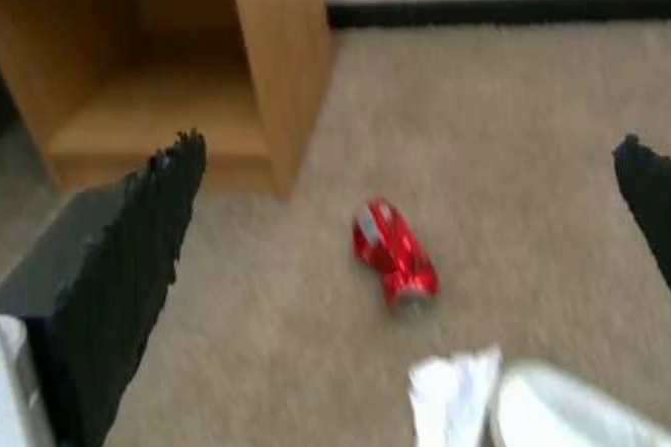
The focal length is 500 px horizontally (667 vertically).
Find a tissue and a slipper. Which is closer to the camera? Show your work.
Tissue: pixel (450, 405), depth ~ 48.8 cm
Slipper: pixel (581, 426), depth ~ 43.6 cm
Depths: 43.6 < 48.8
Answer: slipper
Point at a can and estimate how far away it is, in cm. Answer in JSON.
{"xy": [394, 259], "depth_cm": 57.6}
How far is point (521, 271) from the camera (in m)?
0.598
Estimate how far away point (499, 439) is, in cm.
45.3
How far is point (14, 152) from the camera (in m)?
0.884
